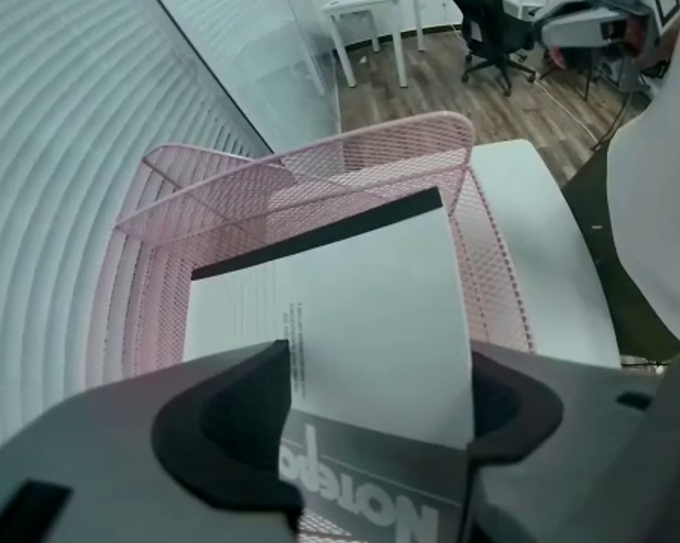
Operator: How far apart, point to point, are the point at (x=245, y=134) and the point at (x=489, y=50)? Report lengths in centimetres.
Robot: Just about 188.2 centimetres.
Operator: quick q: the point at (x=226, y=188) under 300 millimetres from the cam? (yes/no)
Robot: yes
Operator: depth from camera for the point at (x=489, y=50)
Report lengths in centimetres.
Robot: About 97.8 centimetres from the camera.
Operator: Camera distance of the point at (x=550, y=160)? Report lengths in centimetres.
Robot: The depth is 97.2 centimetres.
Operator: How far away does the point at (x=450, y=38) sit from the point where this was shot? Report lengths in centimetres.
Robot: Around 152.0 centimetres.
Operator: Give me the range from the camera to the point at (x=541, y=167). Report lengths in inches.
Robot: Maybe 12.5 inches.
